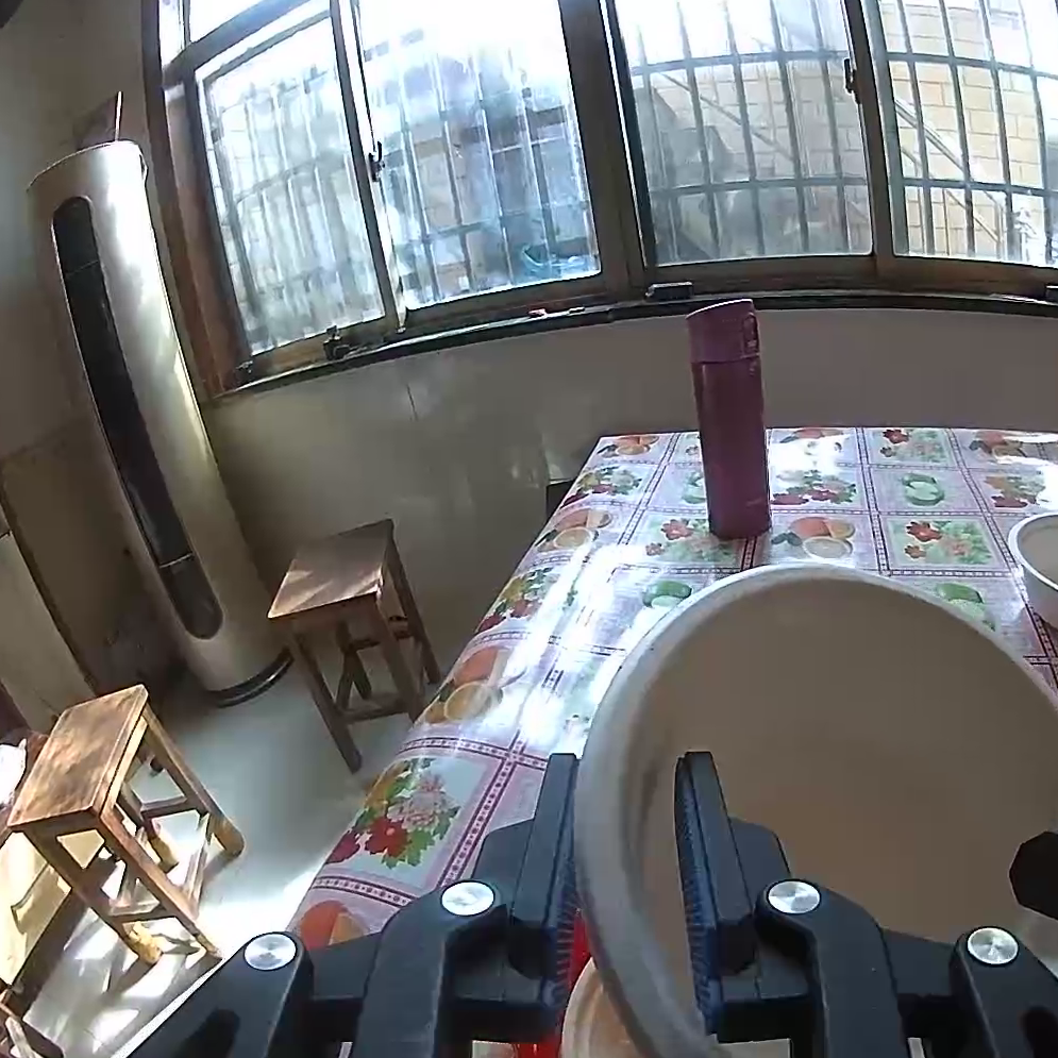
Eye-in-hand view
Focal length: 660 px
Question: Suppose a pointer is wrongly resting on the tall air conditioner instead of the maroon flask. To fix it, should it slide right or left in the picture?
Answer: Right

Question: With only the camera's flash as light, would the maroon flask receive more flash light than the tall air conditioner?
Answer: Yes

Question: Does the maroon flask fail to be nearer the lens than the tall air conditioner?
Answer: No

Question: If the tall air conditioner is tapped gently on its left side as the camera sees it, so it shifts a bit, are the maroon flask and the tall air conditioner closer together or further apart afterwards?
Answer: Closer together

